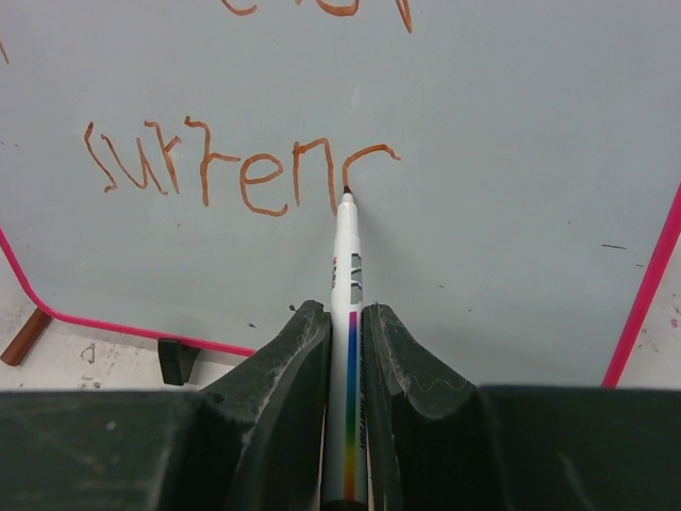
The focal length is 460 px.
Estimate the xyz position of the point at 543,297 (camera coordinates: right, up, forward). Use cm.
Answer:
(9.2, -1.9, 20.6)

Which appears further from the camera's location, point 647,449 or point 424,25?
point 424,25

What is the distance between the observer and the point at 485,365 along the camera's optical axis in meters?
0.235

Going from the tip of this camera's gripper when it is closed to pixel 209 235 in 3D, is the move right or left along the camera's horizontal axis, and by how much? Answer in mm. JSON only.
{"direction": "left", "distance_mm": 68}

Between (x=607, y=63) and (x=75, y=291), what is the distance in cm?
30.0

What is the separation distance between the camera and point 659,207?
17.0 cm

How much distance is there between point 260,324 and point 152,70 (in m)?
0.138

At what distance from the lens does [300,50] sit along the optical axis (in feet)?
0.577

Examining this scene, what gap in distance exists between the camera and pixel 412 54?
166 millimetres

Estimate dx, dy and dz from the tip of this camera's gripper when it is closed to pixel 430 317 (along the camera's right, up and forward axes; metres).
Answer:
(0.043, -0.013, 0.079)

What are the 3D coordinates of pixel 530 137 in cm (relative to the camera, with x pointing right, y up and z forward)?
(7.2, 4.4, 17.1)

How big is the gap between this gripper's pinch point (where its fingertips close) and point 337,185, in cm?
7.2

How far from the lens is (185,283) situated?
259 millimetres

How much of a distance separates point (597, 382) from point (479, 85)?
0.157 metres

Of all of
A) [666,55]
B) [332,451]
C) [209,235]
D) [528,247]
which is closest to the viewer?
[332,451]

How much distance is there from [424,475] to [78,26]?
0.222 meters

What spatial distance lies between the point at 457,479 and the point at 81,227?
0.886 feet

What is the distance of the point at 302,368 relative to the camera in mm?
88

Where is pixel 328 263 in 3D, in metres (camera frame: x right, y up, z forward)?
(-0.006, -0.004, 0.227)

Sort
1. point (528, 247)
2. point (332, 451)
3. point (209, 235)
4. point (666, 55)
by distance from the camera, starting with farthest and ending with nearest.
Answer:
point (209, 235)
point (528, 247)
point (666, 55)
point (332, 451)

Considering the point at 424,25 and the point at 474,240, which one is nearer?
the point at 424,25

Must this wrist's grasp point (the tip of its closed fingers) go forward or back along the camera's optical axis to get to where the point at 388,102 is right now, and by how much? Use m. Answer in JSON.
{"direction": "forward", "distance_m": 0.029}

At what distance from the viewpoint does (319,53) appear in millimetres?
175

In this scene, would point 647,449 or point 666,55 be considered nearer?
point 647,449

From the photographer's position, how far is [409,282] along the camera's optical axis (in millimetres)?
220

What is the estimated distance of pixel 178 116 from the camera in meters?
0.205

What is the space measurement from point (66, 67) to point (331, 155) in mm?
125
